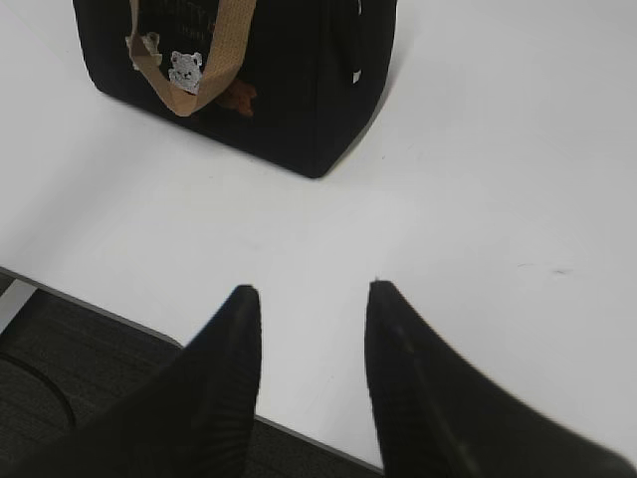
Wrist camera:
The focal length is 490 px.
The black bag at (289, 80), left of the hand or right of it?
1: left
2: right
1
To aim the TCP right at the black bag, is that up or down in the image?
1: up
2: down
1
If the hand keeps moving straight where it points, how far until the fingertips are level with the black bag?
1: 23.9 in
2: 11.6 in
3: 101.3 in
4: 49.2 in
2
